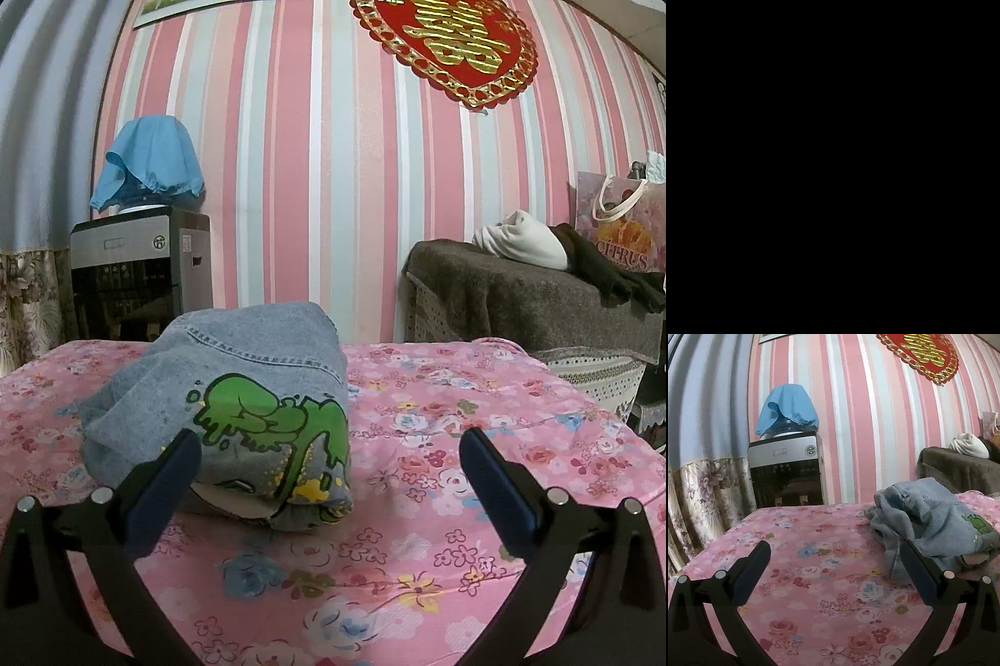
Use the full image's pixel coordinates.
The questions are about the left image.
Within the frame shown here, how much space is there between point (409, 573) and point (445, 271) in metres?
0.65

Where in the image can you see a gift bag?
(627,225)

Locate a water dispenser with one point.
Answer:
(143, 271)

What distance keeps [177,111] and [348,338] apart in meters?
1.05

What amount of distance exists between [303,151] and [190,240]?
455mm

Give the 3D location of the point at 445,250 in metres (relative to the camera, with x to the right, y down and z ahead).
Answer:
(0.299, -0.220, 0.781)

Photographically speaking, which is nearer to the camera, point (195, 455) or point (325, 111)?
point (195, 455)

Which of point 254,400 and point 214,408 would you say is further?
point 254,400

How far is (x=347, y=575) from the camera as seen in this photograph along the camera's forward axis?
0.15 m

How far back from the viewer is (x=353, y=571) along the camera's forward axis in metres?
0.15

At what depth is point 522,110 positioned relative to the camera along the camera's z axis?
0.84 meters

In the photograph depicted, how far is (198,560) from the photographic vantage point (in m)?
0.15

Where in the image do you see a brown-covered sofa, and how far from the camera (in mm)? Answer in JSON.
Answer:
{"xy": [533, 306], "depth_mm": 541}

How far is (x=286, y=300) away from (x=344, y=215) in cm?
33.8

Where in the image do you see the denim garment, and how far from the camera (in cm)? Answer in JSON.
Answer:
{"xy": [247, 399], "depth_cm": 21.2}

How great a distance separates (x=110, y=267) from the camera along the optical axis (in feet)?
2.16

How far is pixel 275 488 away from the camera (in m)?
0.16

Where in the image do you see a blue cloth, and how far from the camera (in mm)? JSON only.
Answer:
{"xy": [149, 159], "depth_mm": 664}

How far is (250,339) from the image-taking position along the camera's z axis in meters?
0.29

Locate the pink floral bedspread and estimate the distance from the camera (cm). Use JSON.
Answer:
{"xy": [454, 487], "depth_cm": 21.8}

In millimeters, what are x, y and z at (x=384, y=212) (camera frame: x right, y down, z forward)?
(167, -387, 962)

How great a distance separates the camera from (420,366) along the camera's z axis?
47.8 centimetres

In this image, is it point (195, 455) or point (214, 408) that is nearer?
point (195, 455)
